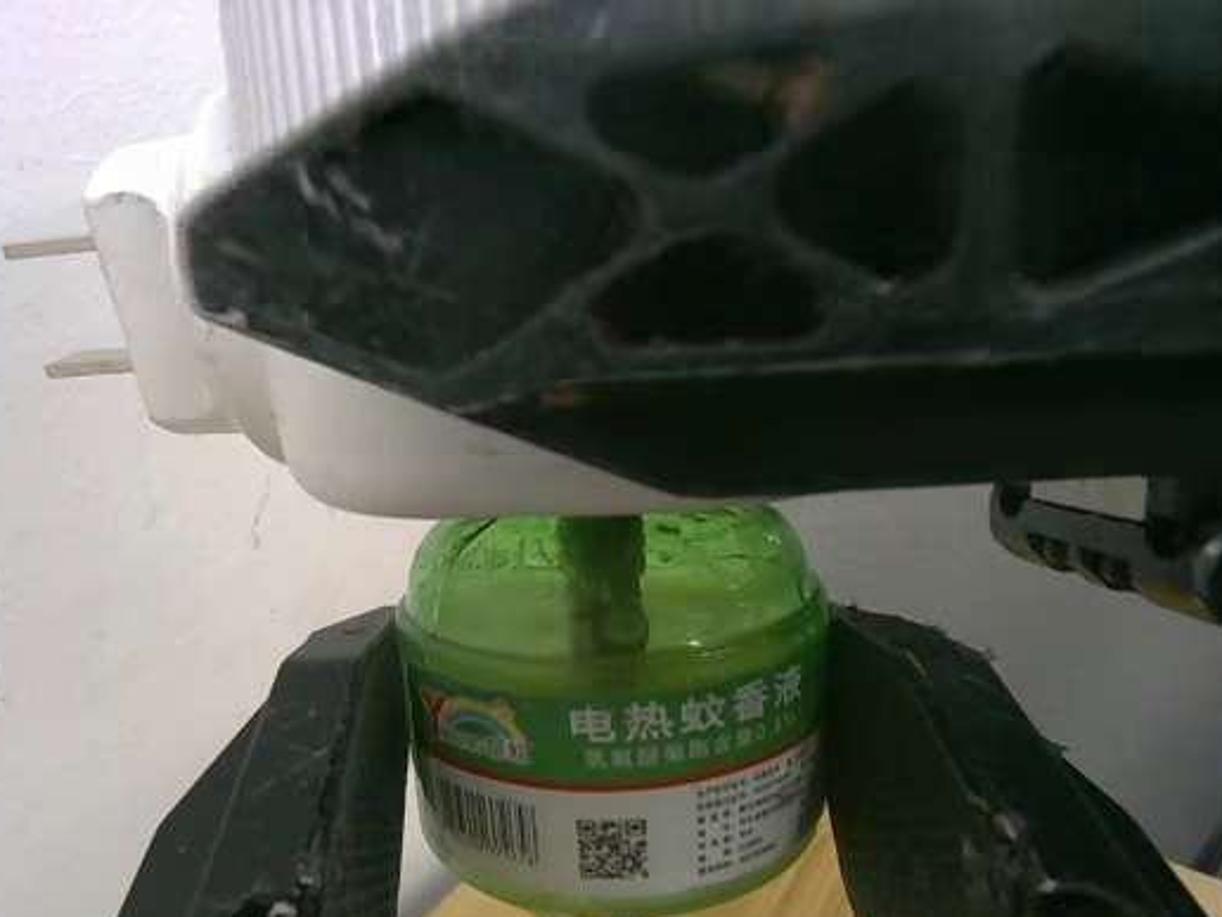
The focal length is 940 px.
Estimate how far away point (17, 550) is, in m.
0.288
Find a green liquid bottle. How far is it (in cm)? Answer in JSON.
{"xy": [612, 714], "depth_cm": 7.6}
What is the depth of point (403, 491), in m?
0.063
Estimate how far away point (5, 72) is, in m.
0.252
